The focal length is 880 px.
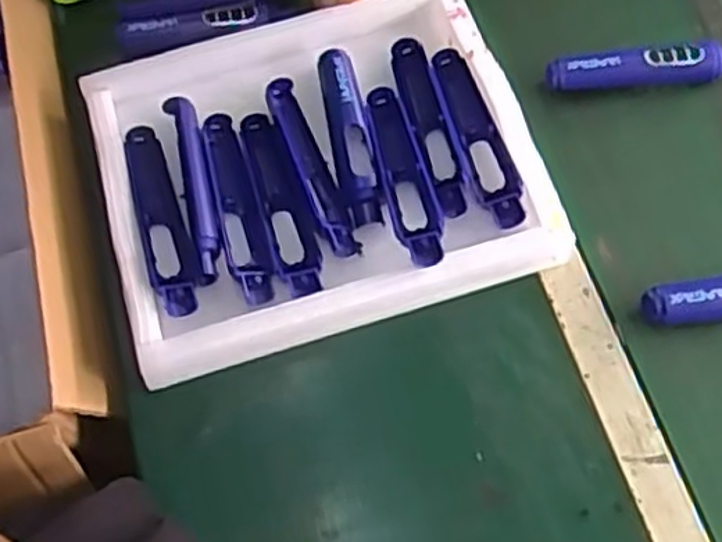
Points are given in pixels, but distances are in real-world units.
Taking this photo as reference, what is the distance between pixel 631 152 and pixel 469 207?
171mm

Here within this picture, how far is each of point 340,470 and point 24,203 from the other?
38.1cm

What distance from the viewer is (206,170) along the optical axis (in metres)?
0.74

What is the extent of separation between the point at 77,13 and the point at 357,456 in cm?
51.4

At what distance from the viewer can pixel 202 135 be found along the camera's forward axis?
0.75 metres

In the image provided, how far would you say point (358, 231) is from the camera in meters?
0.73

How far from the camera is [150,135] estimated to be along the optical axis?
2.514ft

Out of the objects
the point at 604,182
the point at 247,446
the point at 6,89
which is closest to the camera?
the point at 247,446

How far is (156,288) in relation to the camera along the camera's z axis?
0.70 m

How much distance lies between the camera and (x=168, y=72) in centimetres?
78.9

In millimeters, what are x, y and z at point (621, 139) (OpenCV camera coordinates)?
(230, -116, 791)

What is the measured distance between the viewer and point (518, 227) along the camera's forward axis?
2.340 ft

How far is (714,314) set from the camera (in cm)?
70.7

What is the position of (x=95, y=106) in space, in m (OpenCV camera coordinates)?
(-0.238, -0.147, 0.777)

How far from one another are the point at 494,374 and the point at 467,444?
0.06m

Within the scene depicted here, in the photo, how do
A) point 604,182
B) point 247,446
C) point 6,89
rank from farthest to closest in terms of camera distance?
1. point 6,89
2. point 604,182
3. point 247,446

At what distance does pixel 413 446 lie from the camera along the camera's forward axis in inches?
26.84

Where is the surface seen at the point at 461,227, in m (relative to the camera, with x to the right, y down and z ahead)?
(0.081, -0.035, 0.713)

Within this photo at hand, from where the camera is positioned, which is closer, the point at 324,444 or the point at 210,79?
the point at 324,444

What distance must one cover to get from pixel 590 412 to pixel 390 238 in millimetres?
205

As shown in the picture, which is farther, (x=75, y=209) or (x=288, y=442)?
(x=75, y=209)

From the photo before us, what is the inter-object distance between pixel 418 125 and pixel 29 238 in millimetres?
361

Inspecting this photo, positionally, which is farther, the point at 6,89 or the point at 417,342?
the point at 6,89
